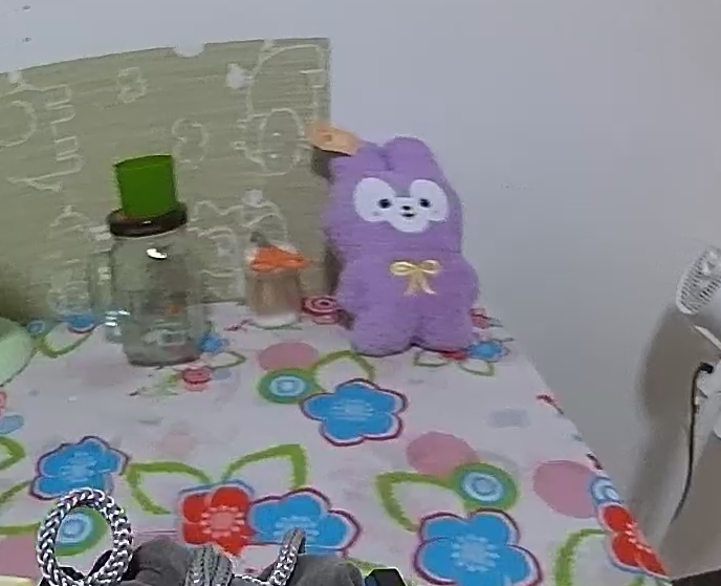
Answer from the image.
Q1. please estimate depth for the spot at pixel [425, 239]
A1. 59.7 cm

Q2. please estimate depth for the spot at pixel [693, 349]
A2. 85.7 cm

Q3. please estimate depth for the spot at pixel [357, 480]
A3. 42.8 cm

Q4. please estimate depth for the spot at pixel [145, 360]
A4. 56.4 cm

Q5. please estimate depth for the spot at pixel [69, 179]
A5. 62.6 cm

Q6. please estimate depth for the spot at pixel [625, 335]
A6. 82.7 cm

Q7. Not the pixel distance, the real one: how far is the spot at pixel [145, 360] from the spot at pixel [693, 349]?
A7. 74.7 cm

